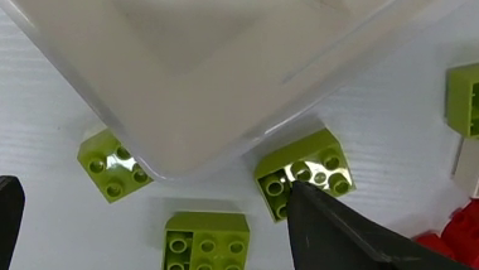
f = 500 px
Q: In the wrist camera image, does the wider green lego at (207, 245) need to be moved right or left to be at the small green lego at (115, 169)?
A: Left.
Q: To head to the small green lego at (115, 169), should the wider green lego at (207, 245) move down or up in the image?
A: Up.
